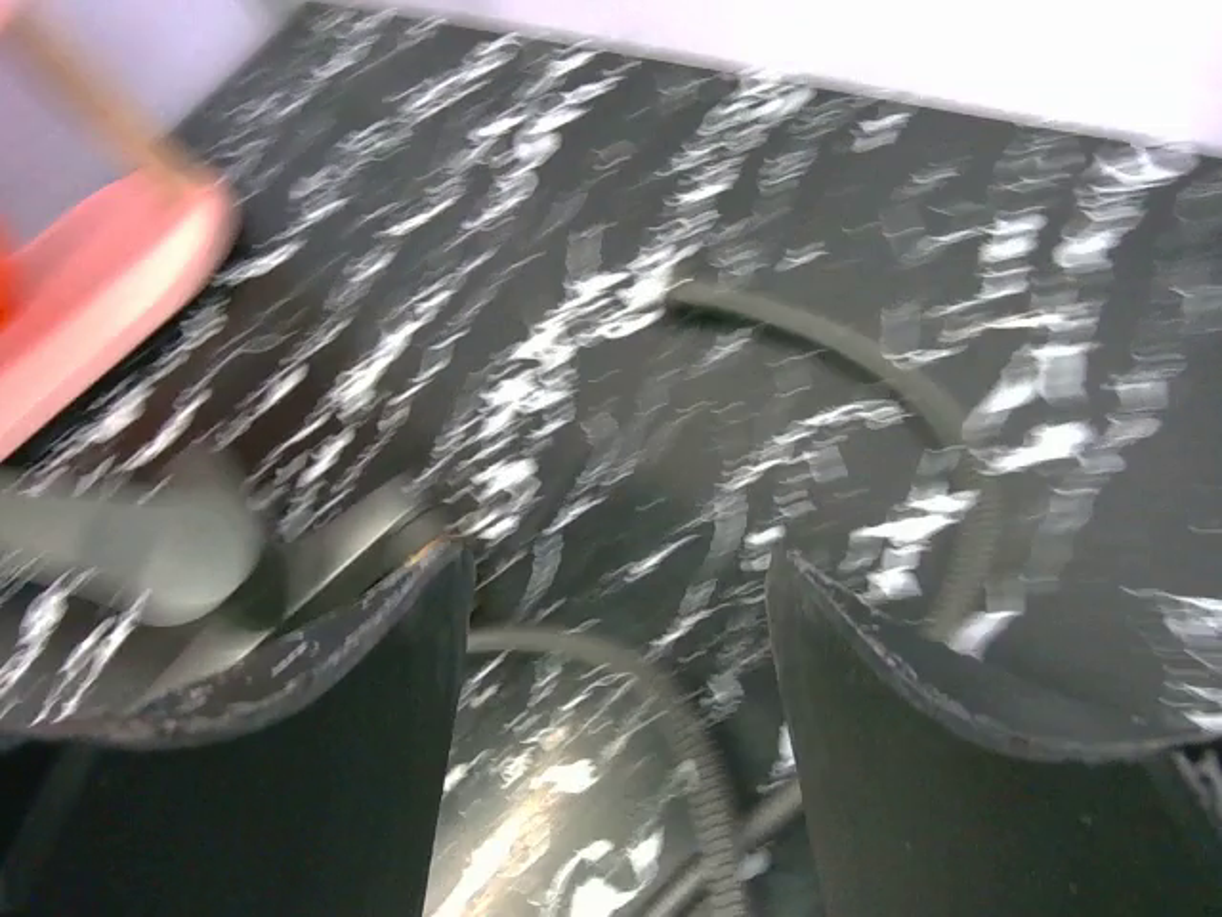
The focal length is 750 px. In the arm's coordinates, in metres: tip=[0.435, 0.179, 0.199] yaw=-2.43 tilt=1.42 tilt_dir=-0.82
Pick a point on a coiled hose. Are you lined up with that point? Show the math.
Coiled hose: pixel (722, 839)
Going straight down, the gripper lands at: (733, 741)
Gap right in the image ≈ -0.008 m
Gap up in the image ≈ -0.035 m
Image right, in the arm's axes = (cos(yaw), sin(yaw)) = (cos(-2.43), sin(-2.43)) = (-0.757, -0.653)
Image up, in the arm's axes = (-sin(yaw), cos(yaw)) = (0.653, -0.757)
Move = gap right × image right + gap up × image up = -0.008 × (-0.757, -0.653) + (-0.035) × (0.653, -0.757) = (-0.017, 0.032) m
Goal = tip + move = (0.435, 0.179) + (-0.017, 0.032) = (0.418, 0.211) m
Distance to move = √((-0.017)² + 0.032²) = 0.036 m
Lined up (within 0.02 m)? 0.036 ≥ 0.02, so no
